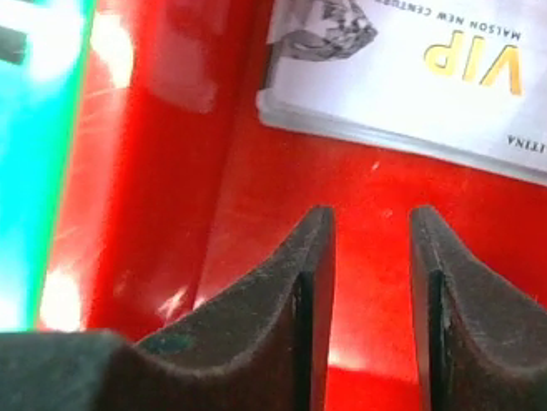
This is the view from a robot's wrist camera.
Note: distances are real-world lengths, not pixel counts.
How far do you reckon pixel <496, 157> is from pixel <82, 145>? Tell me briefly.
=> About 104 mm apart.
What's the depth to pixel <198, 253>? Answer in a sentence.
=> That's 194 mm.
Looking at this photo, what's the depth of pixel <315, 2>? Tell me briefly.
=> Maybe 168 mm.
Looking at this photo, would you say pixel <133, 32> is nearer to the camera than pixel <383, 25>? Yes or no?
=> Yes.
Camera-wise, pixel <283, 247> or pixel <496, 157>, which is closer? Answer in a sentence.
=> It's pixel <283, 247>.
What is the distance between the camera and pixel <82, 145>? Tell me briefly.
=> 121 mm.
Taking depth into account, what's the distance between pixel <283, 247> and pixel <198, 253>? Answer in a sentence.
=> They're about 80 mm apart.
